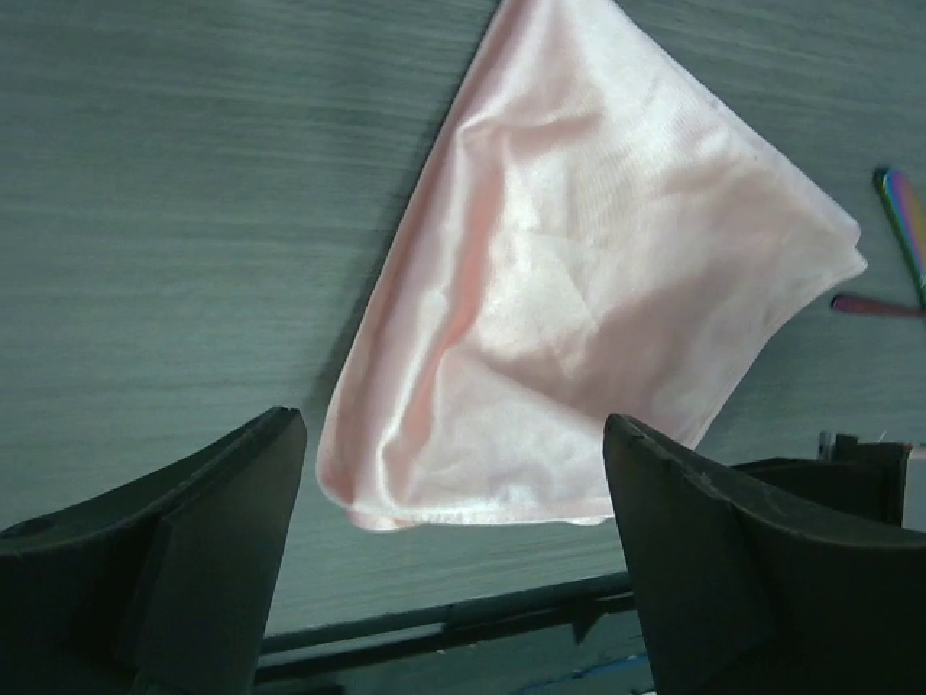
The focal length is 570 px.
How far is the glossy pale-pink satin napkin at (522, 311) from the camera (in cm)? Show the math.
Real size ≈ 26.0 cm
Edge pixels: (345, 508), (715, 98)
Size in pixels = √((715 - 345)² + (508 - 98)²) = 552 px
Distance from the camera = focal length · real size / size in pixels = 570 · 26.0 / 552 = 26.8 cm
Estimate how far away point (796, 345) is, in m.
0.36
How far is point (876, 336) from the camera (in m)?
0.39
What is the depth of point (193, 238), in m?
0.22
